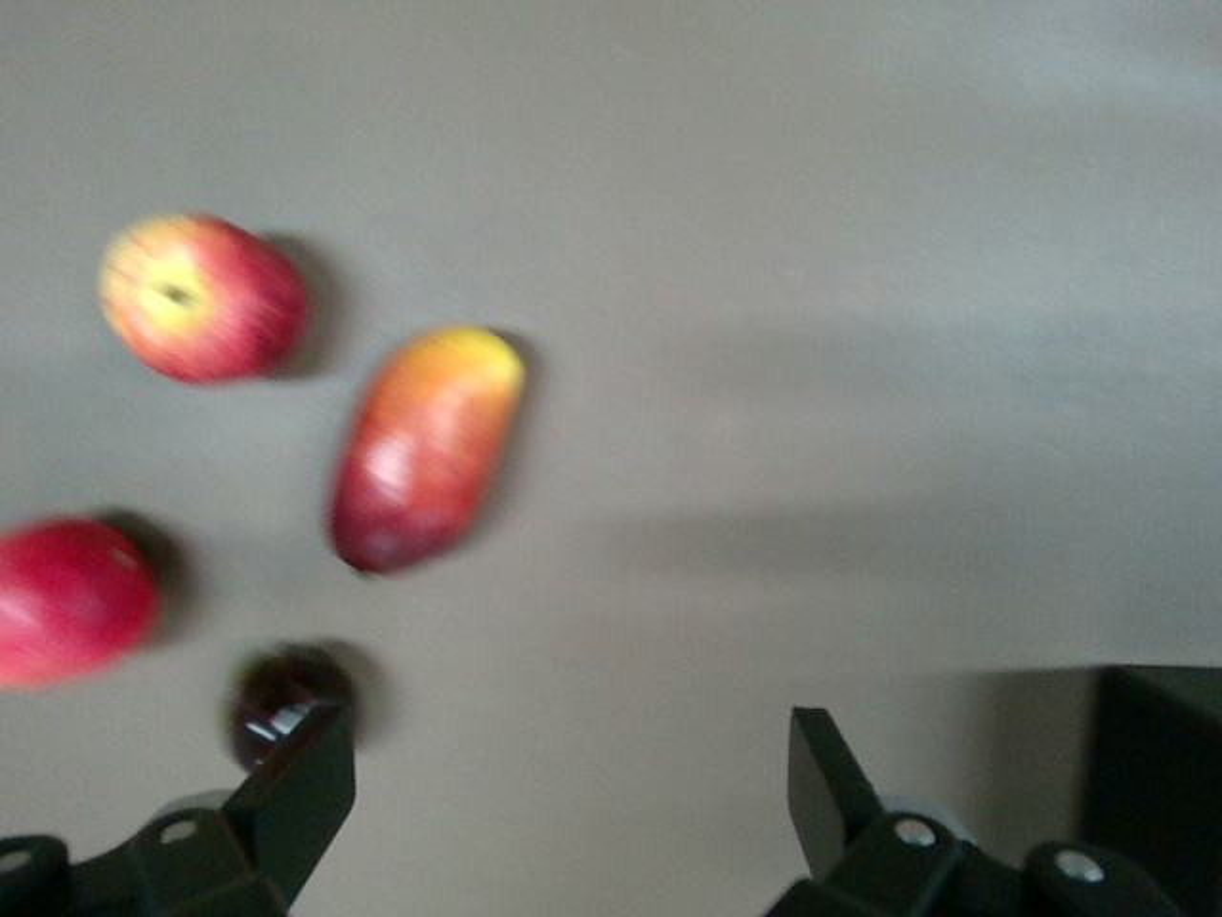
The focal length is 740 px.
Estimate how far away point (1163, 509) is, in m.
0.365
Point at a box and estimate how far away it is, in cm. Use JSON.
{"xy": [1167, 763], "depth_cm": 33.3}
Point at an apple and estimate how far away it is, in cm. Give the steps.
Position in the image: (201, 297)
Opposite edges: (203, 218), (203, 383)
Apparent span = 383 - 218 = 165 px
Physical span ≈ 6.6 cm
Depth = focal length · physical span / apparent span = 740 · 6.6 / 165 = 29.6 cm
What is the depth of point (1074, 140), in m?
0.341
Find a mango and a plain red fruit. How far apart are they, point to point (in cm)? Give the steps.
Mango: at (422, 447), depth ≈ 30.8 cm
Plain red fruit: at (67, 598), depth ≈ 31.4 cm
Offset across the image ≈ 16.7 cm
Depth offset = 31.4 - 30.8 = 0.6 cm
Total distance = √(offset across the image² + depth offset²) = √(16.7² + 0.6²) = 16.7 cm
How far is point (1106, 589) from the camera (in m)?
0.371
